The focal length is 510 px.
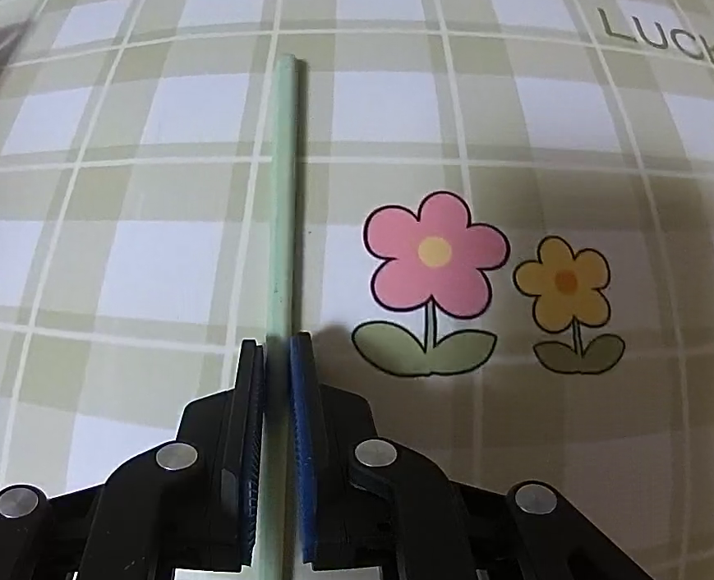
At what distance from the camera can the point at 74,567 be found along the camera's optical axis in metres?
0.063

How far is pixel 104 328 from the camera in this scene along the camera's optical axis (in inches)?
5.21

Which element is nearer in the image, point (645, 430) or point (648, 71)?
point (645, 430)

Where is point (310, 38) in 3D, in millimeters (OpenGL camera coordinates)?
(-15, 94, -173)

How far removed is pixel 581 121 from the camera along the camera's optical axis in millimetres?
158

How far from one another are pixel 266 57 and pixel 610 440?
6.64 inches

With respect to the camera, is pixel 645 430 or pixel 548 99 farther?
pixel 548 99

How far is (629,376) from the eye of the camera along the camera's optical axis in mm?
127

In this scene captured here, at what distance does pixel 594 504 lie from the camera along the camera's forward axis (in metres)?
0.115

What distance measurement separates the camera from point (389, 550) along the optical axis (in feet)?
0.234

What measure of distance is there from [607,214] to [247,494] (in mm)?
130

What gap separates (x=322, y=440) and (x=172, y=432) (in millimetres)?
56

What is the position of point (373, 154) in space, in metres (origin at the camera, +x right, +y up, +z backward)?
(0.006, 0.041, -0.153)

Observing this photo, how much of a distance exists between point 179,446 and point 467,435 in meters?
0.073

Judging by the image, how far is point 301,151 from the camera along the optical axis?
0.153 metres

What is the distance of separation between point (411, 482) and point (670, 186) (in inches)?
5.41

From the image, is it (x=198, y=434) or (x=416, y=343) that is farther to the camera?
(x=416, y=343)

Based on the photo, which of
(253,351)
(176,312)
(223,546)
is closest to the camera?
(223,546)

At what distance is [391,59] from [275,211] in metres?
0.073

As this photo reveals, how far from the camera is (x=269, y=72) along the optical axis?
16.7cm

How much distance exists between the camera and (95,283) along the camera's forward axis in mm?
137

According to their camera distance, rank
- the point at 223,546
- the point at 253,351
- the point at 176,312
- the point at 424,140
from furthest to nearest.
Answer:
the point at 424,140, the point at 176,312, the point at 253,351, the point at 223,546

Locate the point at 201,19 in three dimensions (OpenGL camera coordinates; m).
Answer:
(-0.061, 0.111, -0.179)
